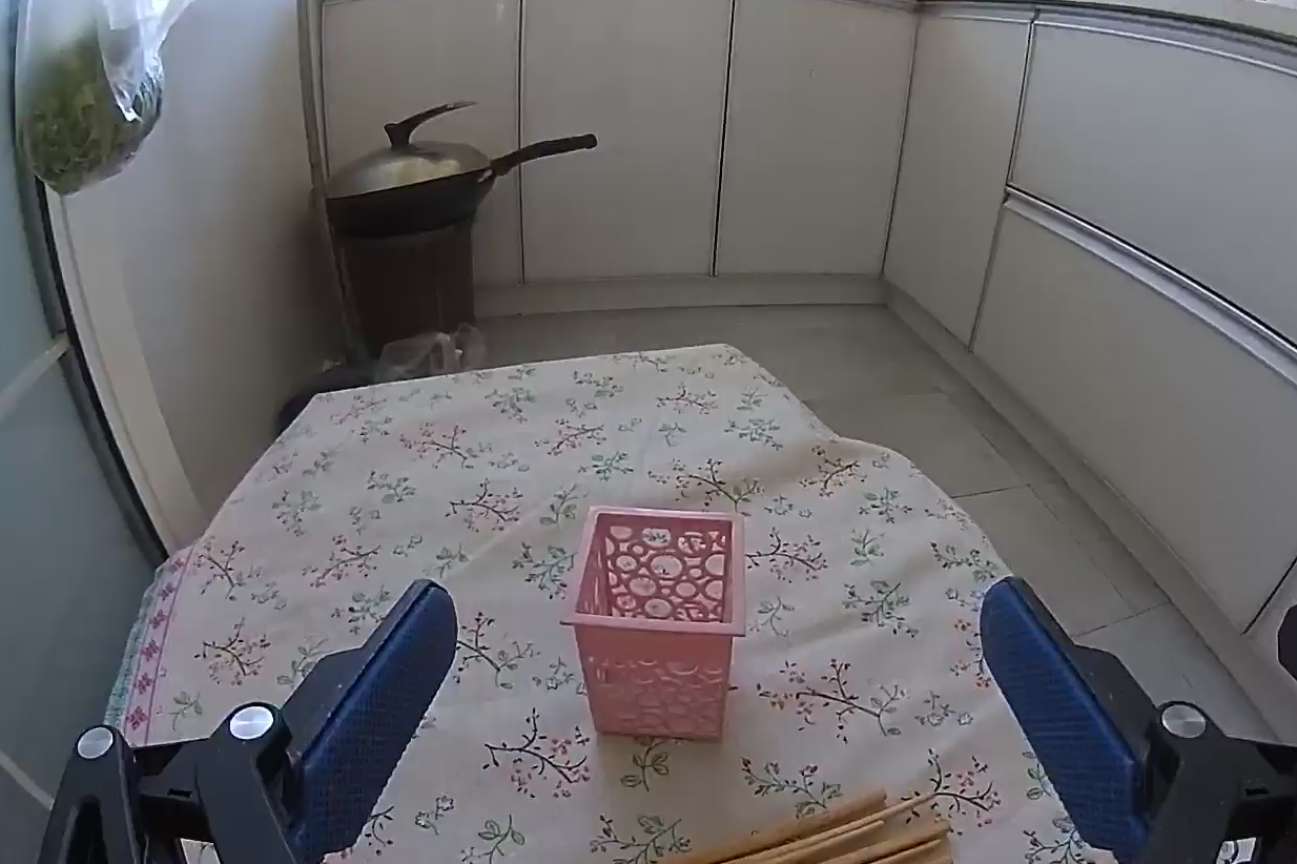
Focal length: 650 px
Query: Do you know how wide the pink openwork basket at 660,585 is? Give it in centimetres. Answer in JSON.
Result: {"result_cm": 7.6}
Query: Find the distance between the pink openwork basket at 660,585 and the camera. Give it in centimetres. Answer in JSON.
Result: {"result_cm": 33.2}
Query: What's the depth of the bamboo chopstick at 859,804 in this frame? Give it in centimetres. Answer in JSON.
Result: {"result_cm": 27.6}
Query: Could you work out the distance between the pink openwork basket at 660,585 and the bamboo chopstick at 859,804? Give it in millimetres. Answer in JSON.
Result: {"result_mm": 156}
